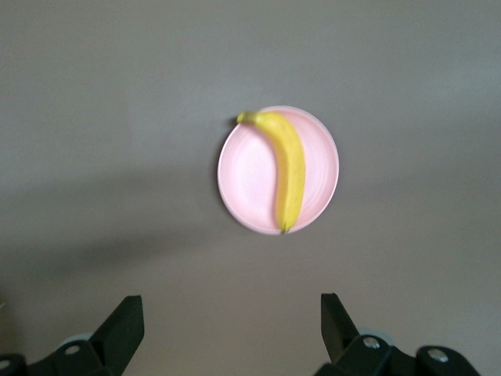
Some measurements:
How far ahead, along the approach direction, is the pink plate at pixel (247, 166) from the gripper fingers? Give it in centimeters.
Roughly 32.1 centimeters
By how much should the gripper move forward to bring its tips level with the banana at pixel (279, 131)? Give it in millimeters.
Roughly 291 millimeters
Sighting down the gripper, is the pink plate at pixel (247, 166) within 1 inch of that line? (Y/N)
N
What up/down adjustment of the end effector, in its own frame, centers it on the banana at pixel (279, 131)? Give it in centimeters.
11.1 centimeters up
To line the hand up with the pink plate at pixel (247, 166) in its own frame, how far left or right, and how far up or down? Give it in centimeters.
0.6 centimeters to the right and 5.9 centimeters up
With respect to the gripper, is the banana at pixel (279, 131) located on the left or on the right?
Right
